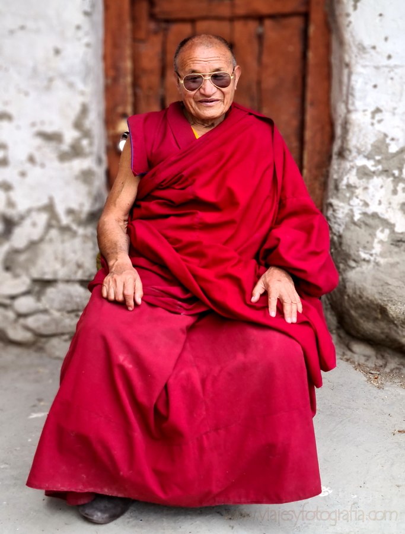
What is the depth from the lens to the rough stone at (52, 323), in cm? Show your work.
Opposite edges: (20, 322), (78, 317)
Real span parallel to the image plane ≈ 33.5 cm
Span in pixels = √((78 − 20)² + (322 − 317)²) = 58 px
Focal length ≈ 670 px
Distance = focal length × real span / span in pixels = 670 × 33.5 / 58 = 387.0 cm
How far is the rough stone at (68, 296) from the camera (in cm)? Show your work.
Opposite edges: (41, 296), (89, 297)
Real span parallel to the image plane ≈ 27.4 cm
Span in pixels = √((89 − 41)² + (297 − 296)²) = 48 px
Distance = focal length × real span / span in pixels = 670 × 27.4 / 48 = 382.5 cm
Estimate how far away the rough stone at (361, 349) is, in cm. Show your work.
Opposite edges: (347, 344), (376, 353)
Real span parallel to the image plane ≈ 14.7 cm
Span in pixels = √((376 − 347)² + (353 − 344)²) = 30 px
Distance = focal length × real span / span in pixels = 670 × 14.7 / 30 = 328.3 cm
